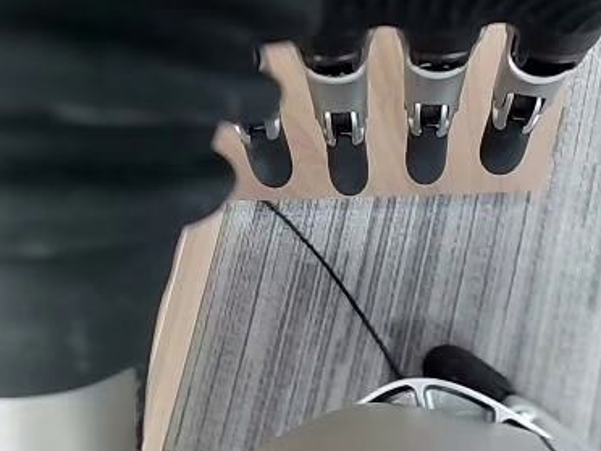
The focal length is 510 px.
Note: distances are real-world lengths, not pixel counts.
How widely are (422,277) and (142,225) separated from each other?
604 millimetres

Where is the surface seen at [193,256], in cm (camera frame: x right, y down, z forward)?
(-14.1, 4.1, 67.2)

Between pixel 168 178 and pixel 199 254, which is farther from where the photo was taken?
pixel 199 254

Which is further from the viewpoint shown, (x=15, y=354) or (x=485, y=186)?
(x=485, y=186)

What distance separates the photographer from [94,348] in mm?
67

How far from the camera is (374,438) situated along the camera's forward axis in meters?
0.169

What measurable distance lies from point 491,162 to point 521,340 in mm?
484

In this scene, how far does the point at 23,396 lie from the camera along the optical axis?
0.212 ft

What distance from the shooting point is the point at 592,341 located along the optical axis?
0.567 meters

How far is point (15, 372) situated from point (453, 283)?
61.1cm

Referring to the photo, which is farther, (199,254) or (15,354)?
(199,254)

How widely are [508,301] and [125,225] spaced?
2.017 feet

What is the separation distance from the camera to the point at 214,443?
25.47 inches

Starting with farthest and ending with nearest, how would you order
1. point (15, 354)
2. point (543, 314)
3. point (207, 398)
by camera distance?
1. point (207, 398)
2. point (543, 314)
3. point (15, 354)

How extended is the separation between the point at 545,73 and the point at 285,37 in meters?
0.077

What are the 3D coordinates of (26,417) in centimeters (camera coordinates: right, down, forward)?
(-3.6, 2.5, 6.6)

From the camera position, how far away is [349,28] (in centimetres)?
9.1

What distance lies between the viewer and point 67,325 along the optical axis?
2.48 inches

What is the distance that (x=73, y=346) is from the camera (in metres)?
0.065

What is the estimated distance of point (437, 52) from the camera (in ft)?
0.405

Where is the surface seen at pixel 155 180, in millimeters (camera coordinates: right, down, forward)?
(-18, -5, 65)

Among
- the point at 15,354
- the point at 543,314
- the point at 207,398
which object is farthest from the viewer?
the point at 207,398

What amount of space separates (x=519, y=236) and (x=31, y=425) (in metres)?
0.635
